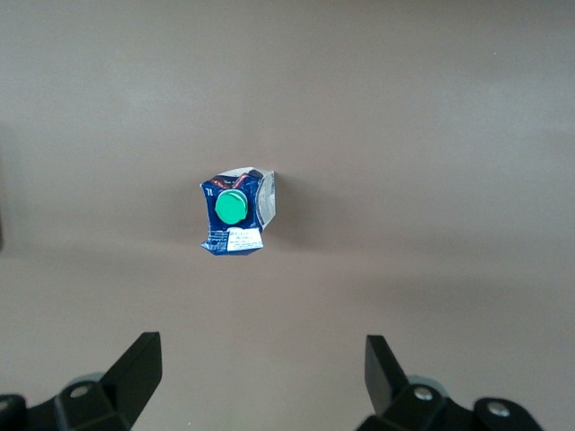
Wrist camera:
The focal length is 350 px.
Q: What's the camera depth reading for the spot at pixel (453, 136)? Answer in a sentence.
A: Seen from the camera, the spot at pixel (453, 136) lies at a depth of 51.3 centimeters.
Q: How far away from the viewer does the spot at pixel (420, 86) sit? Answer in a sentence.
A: The distance from the camera to the spot at pixel (420, 86) is 50.2 centimeters.
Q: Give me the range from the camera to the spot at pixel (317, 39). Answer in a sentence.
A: The distance from the camera to the spot at pixel (317, 39) is 49.5 centimeters.
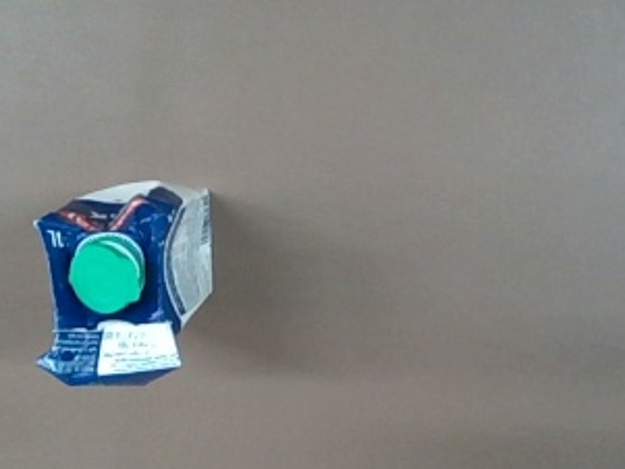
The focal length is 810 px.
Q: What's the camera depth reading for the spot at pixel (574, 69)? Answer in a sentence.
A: Seen from the camera, the spot at pixel (574, 69) lies at a depth of 53.4 centimeters.
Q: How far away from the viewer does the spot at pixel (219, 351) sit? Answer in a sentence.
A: The distance from the camera to the spot at pixel (219, 351) is 54.5 centimeters.
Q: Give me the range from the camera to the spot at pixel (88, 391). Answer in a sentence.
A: The distance from the camera to the spot at pixel (88, 391) is 54.4 centimeters.
